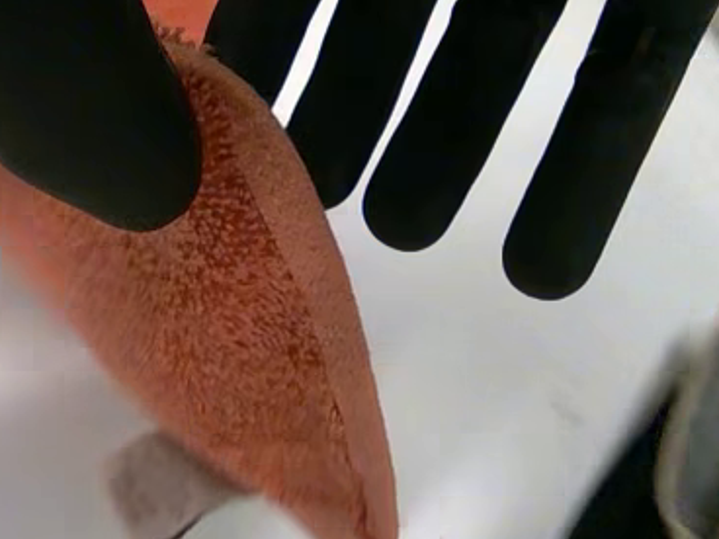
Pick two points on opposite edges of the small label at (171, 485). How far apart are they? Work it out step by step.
Actual size ≈ 3.7 cm
Edge pixels: (140, 435), (196, 525)
Apparent size = √((196 - 140)² + (525 - 435)²) = 106 px
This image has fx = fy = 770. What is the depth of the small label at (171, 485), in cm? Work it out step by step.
Depth = focal length · actual size / apparent size = 770 · 3.7 / 106 = 26.9 cm
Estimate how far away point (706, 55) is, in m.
0.59
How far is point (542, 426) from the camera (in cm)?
34.8
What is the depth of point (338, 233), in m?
0.34
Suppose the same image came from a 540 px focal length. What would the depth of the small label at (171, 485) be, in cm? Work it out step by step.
Depth = focal length · actual size / apparent size = 540 · 3.7 / 106 = 18.8 cm
